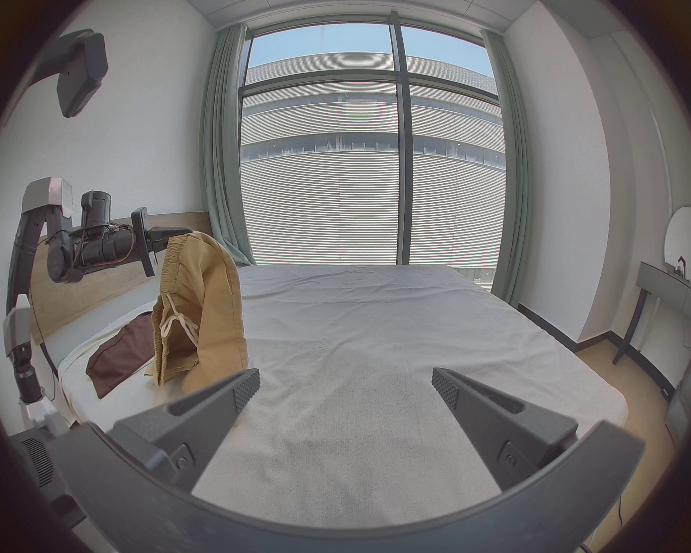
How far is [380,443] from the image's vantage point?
0.254 m

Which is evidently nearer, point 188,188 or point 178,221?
point 178,221

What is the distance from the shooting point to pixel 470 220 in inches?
53.38

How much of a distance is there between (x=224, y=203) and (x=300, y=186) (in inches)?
25.10

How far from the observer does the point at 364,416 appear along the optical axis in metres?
0.312

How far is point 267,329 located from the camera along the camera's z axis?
1.987ft

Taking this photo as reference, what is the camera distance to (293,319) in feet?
2.200

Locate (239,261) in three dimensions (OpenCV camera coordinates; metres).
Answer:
(-0.857, -0.124, 1.389)

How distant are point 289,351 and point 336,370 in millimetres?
158

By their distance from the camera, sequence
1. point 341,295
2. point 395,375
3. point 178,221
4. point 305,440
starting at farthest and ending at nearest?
1. point 178,221
2. point 341,295
3. point 395,375
4. point 305,440

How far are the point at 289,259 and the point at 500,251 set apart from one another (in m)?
1.843

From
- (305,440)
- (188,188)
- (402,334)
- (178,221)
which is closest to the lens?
(305,440)

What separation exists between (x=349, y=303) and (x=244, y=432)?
60.4cm

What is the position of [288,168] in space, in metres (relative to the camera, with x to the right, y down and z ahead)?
(-0.458, -0.873, 1.345)

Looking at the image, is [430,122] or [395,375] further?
[430,122]

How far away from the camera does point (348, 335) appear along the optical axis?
0.580 m

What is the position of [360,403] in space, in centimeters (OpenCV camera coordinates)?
(3.2, 26.3, 34.0)

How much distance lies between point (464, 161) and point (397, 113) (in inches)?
27.40

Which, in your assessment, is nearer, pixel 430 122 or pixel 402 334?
pixel 402 334

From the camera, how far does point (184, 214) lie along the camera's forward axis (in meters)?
1.061

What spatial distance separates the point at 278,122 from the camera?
123.3 centimetres

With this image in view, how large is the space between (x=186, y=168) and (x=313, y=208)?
1124 mm

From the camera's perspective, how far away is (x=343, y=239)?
5.021 ft
